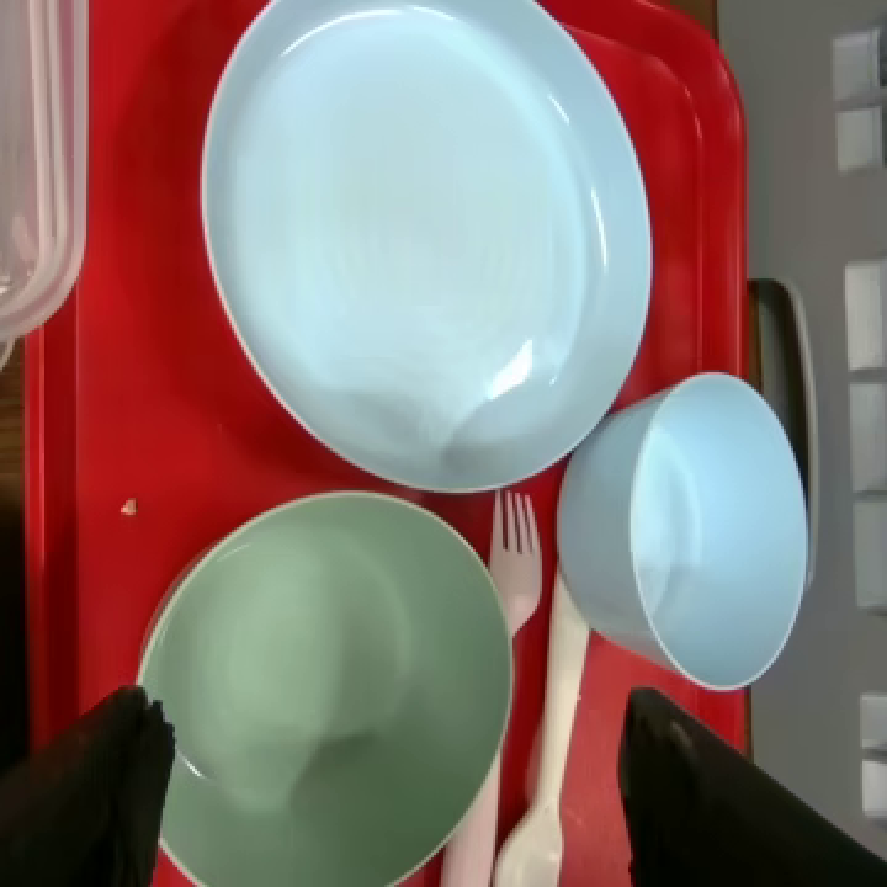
**Work out how far left or right the red tray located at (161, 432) is from the claw. (in cm) No need to be exact. Format: JSON Use signs: + is right.**
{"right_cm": -7}

**depth of the red tray
(in cm) No need to be exact. Format: JSON**
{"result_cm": 24}

**How much do the fingers need to go left or right to get in line with the pale green bowl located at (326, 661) (cm)? No need to be exact. Format: JSON Use signs: + is right.**
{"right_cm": -2}

**What is the depth gap between the gripper fingertips and the pale green bowl, along the approach direction only (cm)? No need to be exact. Format: JSON**
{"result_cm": 14}

